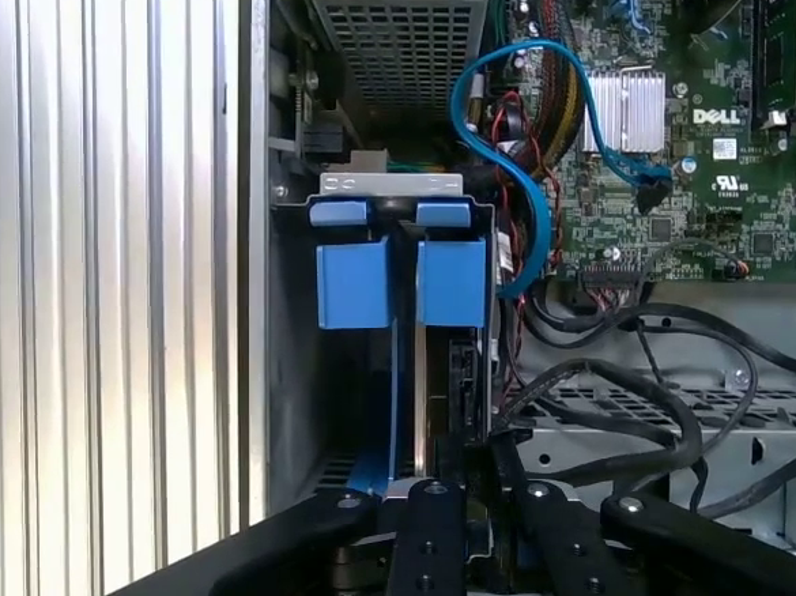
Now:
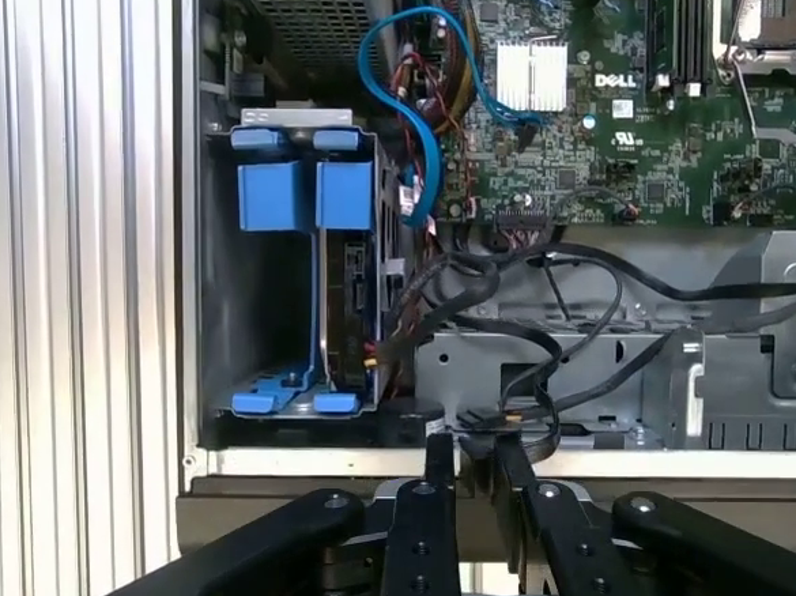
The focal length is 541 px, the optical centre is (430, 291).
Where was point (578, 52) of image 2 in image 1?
[674, 84]
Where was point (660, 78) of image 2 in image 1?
[775, 115]
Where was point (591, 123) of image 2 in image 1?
[691, 166]
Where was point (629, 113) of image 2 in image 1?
[732, 154]
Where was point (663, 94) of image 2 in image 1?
[772, 132]
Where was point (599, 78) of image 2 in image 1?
[698, 113]
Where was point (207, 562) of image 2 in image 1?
on the gripper
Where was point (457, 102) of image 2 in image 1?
[553, 147]
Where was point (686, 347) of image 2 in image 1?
out of view
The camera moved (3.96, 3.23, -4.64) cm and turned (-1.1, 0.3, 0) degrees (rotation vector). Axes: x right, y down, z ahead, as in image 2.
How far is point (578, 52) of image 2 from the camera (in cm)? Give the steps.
Match in image 1: (674, 84)
Lens distortion: small
Without the rotation = (674, 84) rotated by (1.1, -0.3, 0) degrees = (672, 73)
Shift in x = 672 − 578 = 94 px
Pixels from centre = 672 − 430 = 242 px
Depth = (focal length × move right − pixels from centre × move ahead) ÷ shift = (541 × 3.96 − 242 × (-4.64)) ÷ 94 = (2142.36 − (-1122.88)) ÷ 94 = 3265.24 ÷ 94 = 34.7 cm
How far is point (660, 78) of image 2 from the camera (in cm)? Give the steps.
Match in image 1: (775, 115)
Lens distortion: small
Without the rotation = (775, 115) rotated by (1.1, -0.3, 0) degrees = (773, 104)
Shift in x = 773 − 660 = 113 px
Pixels from centre = 773 − 430 = 343 px
Depth = (focal length × move right − pixels from centre × move ahead) ÷ shift = (541 × 3.96 − 343 × (-4.64)) ÷ 113 = (2142.36 − (-1591.52)) ÷ 113 = 3733.88 ÷ 113 = 33.0 cm
